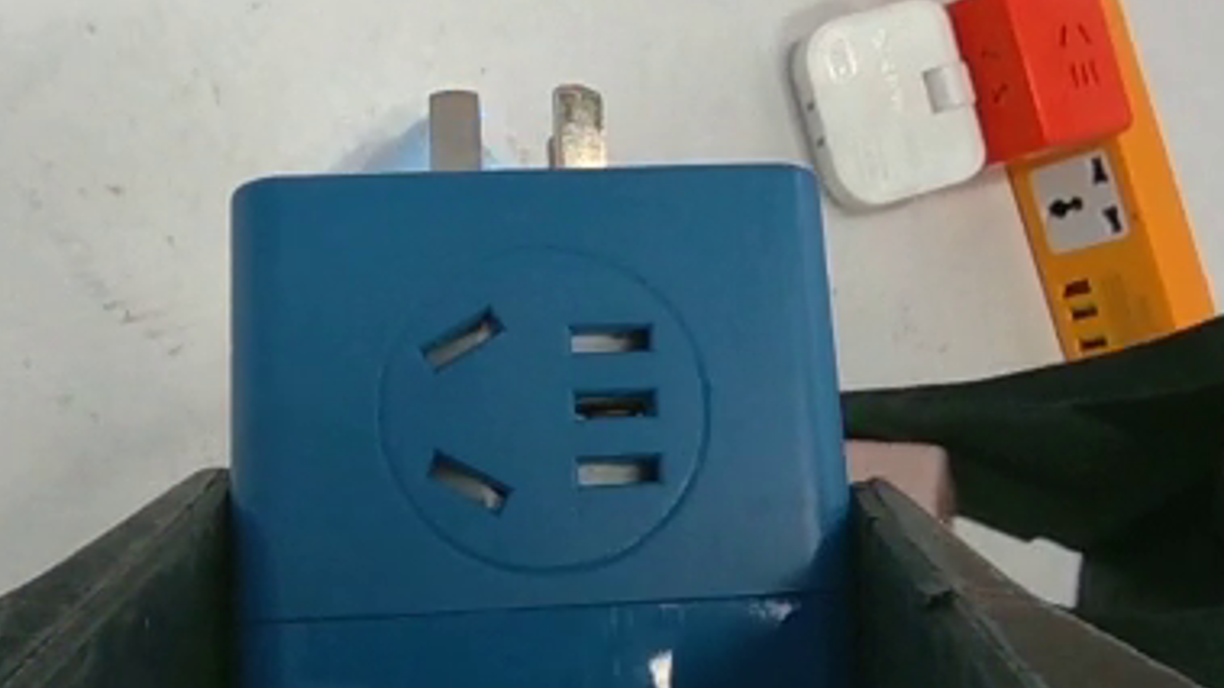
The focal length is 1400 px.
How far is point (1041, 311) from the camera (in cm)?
55.1
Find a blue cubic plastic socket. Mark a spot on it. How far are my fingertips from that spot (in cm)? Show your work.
Where the fingertips would meet: pixel (551, 503), depth ≈ 14.9 cm
Blue cubic plastic socket: pixel (534, 463), depth ≈ 12.9 cm
Ahead = object depth − fingertip depth = 12.9 − 14.9 = -2.0 cm
Right of the fingertips ≈ -0.1 cm
Down from the fingertips ≈ -0.6 cm
Total distance = √(ahead² + right² + down²) = √((-2.0)² + (-0.1)² + (-0.6)²) = 2.1 cm
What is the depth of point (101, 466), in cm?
31.7
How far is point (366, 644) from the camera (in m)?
0.126
